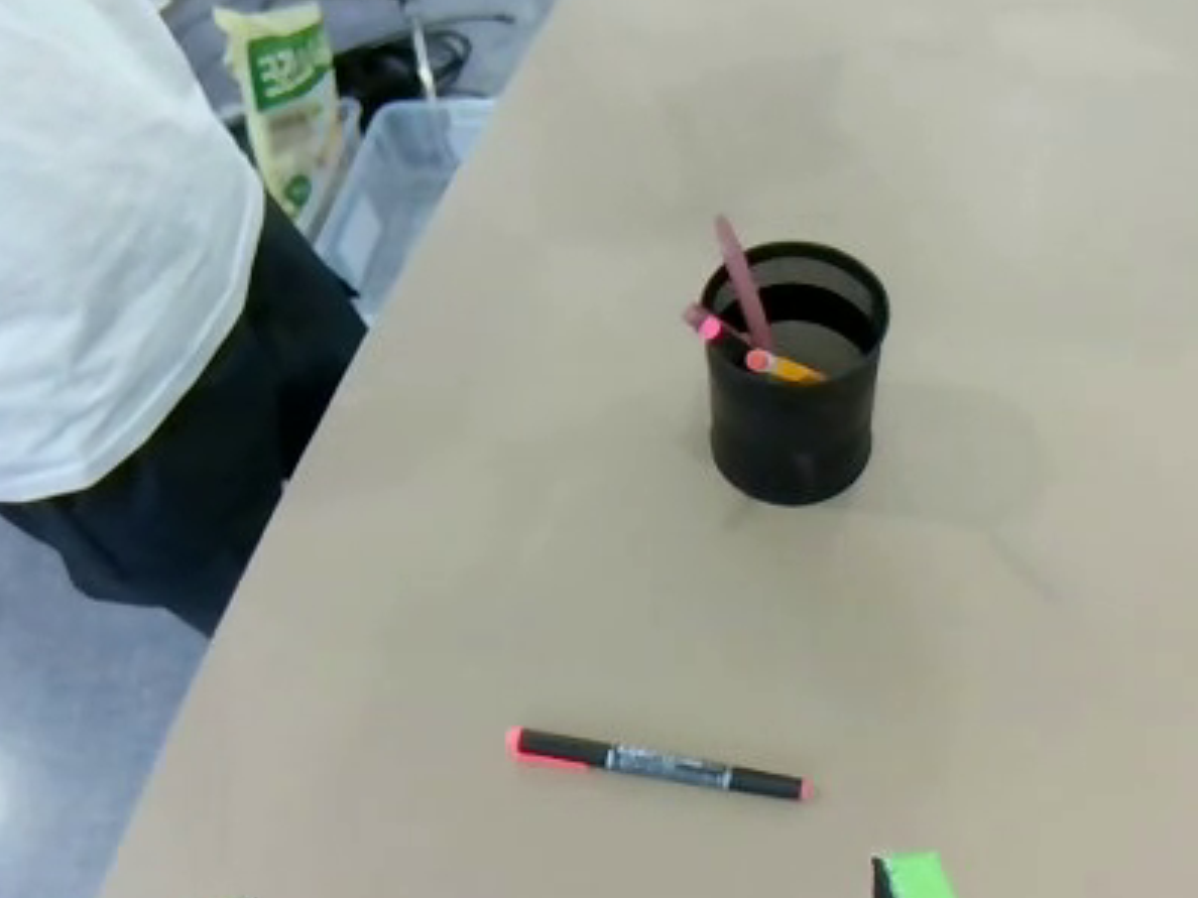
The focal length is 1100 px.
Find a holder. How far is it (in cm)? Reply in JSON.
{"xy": [797, 412], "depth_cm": 46.4}
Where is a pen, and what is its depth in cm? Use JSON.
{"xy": [651, 766], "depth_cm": 47.8}
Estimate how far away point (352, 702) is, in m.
0.52
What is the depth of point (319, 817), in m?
0.50
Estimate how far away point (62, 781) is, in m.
1.62
